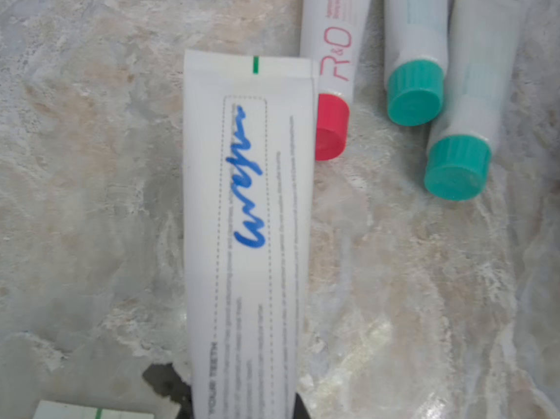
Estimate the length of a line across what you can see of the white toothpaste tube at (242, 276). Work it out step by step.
Actual span ≈ 3.2 cm
Edge pixels: (185, 276), (307, 277)
Apparent span = √((307 − 185)² + (277 − 276)²) = 122 px
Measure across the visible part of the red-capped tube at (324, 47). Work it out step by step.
Actual span ≈ 3.4 cm
Edge pixels: (300, 44), (360, 53)
Apparent span = √((360 − 300)² + (53 − 44)²) = 61 px
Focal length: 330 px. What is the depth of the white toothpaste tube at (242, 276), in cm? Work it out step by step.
Depth = focal length × actual span / apparent span = 330 × 3.2 / 122 = 8.7 cm
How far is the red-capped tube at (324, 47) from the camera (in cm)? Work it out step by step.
Depth = focal length × actual span / apparent span = 330 × 3.4 / 61 = 18.4 cm
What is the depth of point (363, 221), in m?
0.174
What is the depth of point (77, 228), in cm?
16.1
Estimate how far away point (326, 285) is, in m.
0.164
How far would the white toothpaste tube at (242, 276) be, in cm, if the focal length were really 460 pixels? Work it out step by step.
Depth = focal length × actual span / apparent span = 460 × 3.2 / 122 = 12.1 cm
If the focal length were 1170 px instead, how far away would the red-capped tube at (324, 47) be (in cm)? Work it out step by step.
Depth = focal length × actual span / apparent span = 1170 × 3.4 / 61 = 65.2 cm
